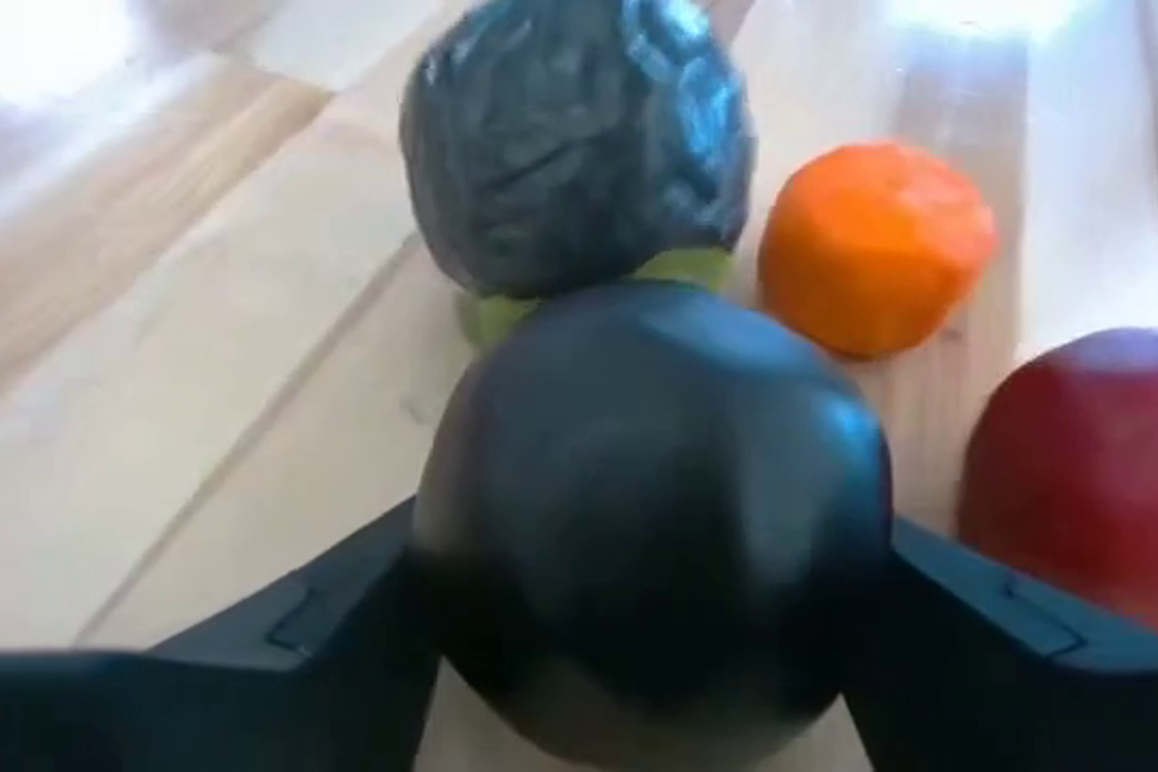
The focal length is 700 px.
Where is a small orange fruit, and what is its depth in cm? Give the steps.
Position in the image: (876, 243)
Edge pixels: (778, 191), (964, 302)
Size in pixels = √((964 − 778)² + (302 − 191)²) = 217 px
Physical size ≈ 4.2 cm
Distance = focal length × physical size ÷ size in pixels = 700 × 4.2 ÷ 217 = 13.5 cm
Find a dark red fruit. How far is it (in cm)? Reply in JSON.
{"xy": [1124, 483], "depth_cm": 9.2}
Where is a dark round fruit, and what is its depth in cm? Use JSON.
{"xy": [650, 515], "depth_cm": 6.9}
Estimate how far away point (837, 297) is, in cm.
13.3
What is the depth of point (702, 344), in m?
0.074
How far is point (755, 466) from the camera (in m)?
0.069
